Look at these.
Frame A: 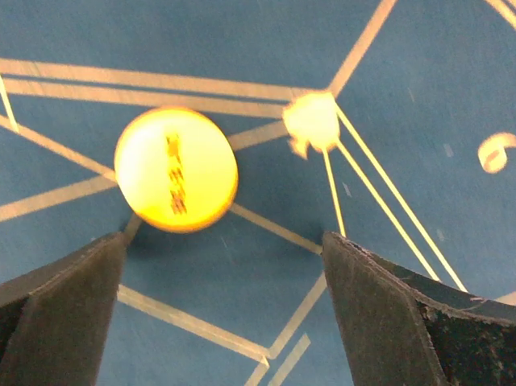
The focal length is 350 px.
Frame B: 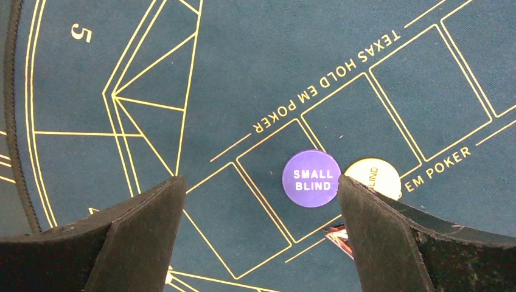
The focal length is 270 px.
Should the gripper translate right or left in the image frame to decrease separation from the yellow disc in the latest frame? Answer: Right
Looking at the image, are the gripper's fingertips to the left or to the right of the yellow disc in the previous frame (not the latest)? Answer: Right
